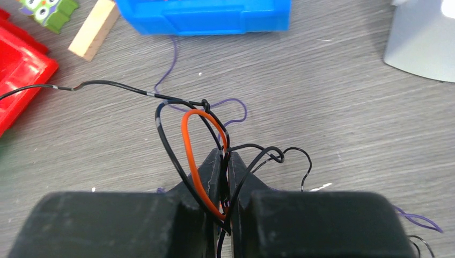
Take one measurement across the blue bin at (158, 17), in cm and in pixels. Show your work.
True size ≈ 15.0 cm
Edges: (124, 17), (288, 17)
Size in the image = 288 − 124 = 164 px
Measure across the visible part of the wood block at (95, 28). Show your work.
True size ≈ 2.8 cm
Edges: (85, 21), (106, 35)
Size in the image = √((106 − 85)² + (35 − 21)²) = 25 px
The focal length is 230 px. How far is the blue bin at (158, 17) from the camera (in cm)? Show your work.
Depth = focal length × true size ÷ size in the image = 230 × 15.0 ÷ 164 = 21.0 cm
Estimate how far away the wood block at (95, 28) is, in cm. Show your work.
Depth = focal length × true size ÷ size in the image = 230 × 2.8 ÷ 25 = 25.8 cm
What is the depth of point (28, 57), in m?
0.244
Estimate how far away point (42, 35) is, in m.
0.302
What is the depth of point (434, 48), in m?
0.178
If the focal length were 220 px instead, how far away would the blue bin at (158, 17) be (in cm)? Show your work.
Depth = focal length × true size ÷ size in the image = 220 × 15.0 ÷ 164 = 20.1 cm
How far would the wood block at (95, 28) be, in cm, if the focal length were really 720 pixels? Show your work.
Depth = focal length × true size ÷ size in the image = 720 × 2.8 ÷ 25 = 80.6 cm
